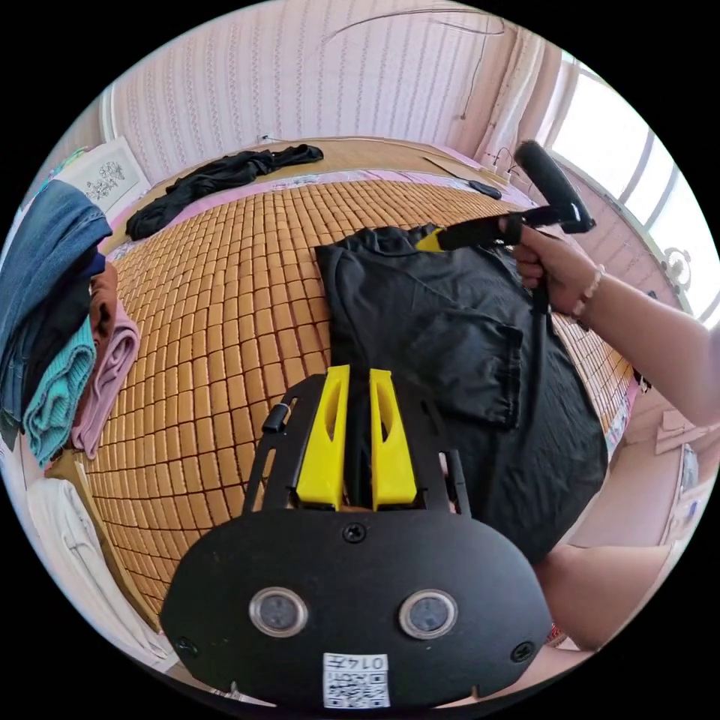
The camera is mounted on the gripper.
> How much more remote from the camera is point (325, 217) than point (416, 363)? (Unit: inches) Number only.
5.2
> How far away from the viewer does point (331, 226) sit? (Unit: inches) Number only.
15.3
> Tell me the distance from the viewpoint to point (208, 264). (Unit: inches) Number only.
12.6
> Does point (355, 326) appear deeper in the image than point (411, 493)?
Yep
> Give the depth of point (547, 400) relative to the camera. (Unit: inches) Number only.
10.7
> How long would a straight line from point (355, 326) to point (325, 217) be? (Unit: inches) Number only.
12.6
